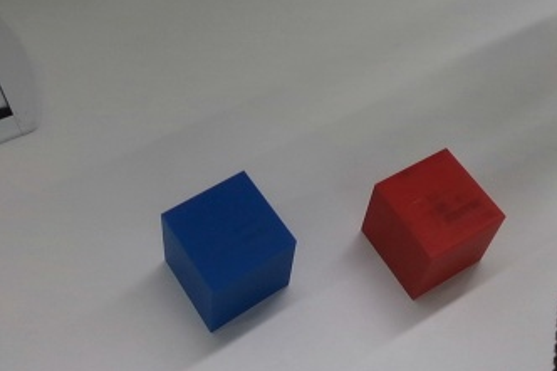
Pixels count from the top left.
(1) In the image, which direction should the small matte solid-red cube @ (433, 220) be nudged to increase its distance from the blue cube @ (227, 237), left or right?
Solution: right
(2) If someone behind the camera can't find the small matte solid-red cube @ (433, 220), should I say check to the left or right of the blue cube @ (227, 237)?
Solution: right
